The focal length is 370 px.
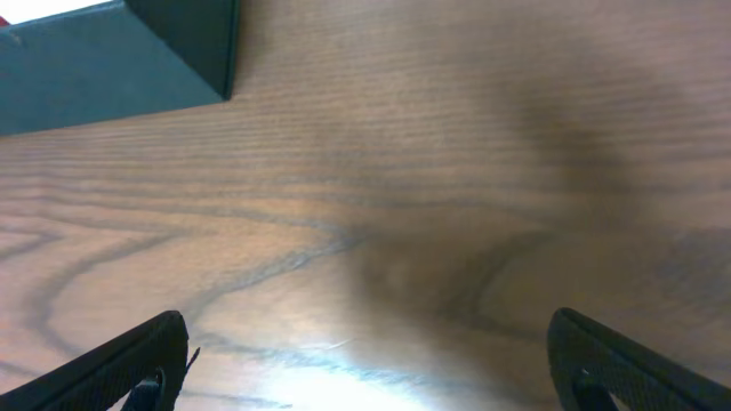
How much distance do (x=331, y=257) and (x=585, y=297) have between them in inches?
4.46

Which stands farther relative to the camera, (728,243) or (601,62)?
(601,62)

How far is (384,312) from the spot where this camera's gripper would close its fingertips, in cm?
7.8

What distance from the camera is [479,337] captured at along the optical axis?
159mm

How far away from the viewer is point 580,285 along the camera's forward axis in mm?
156

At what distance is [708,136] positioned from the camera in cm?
16.2

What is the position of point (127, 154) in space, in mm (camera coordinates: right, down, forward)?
(-145, -30, 228)

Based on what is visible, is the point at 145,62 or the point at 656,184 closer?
the point at 656,184

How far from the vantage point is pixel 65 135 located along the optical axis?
0.798 ft

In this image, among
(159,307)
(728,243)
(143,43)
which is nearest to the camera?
(728,243)

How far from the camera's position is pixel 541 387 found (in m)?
0.149

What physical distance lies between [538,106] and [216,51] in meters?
0.180

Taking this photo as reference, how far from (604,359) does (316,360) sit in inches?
5.03

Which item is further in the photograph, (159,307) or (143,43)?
(159,307)

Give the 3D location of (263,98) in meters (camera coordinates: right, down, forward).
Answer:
(-0.058, -0.062, 0.218)

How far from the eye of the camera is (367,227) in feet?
0.601

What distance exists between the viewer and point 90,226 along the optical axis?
0.218 meters

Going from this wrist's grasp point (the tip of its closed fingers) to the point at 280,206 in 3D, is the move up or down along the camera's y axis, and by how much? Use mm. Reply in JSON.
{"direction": "up", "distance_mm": 34}

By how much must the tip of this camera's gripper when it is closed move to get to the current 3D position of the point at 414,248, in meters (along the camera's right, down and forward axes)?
(0.025, -0.014, 0.081)

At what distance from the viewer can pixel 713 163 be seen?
0.519ft

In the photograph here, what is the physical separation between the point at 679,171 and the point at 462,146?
0.093m

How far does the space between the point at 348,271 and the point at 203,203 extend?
0.303 feet

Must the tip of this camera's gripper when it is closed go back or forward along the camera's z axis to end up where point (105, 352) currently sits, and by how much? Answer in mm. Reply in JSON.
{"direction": "back", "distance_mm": 22}

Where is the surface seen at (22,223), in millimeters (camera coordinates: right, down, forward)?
(-213, 12, 230)

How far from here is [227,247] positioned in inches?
7.73

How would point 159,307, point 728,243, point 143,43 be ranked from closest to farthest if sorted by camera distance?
1. point 728,243
2. point 143,43
3. point 159,307

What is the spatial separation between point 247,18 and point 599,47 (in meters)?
0.205
